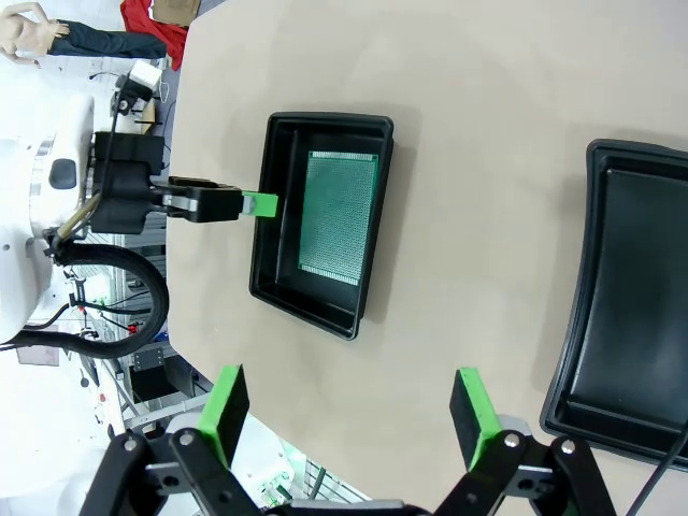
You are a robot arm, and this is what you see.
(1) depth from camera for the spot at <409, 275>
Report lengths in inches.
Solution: Approximately 12.5in.
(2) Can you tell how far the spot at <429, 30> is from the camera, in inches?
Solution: 10.8in from the camera.
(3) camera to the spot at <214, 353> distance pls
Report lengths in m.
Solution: It's roughly 0.551m from the lens.
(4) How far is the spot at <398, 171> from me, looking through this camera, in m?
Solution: 0.314m or so.
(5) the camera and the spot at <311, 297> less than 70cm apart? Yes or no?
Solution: Yes.
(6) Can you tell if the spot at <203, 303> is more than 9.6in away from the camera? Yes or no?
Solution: Yes.
